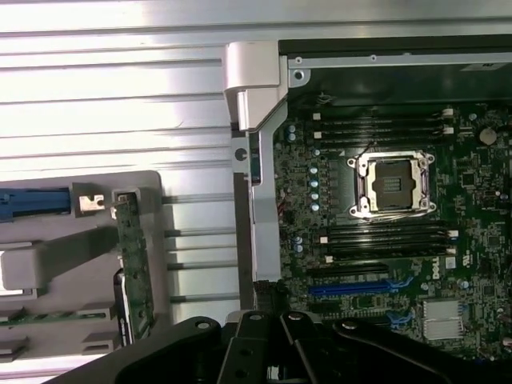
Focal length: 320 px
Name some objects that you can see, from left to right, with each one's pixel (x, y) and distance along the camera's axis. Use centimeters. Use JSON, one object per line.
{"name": "blue plastic part", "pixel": [14, 202], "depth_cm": 24.8}
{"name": "blue plastic part", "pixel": [382, 286], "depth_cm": 35.8}
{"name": "blue plastic part", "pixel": [396, 320], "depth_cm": 35.8}
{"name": "green computer motherboard", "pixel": [397, 218], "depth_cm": 35.9}
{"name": "silver heatsink", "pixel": [442, 319], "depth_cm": 36.2}

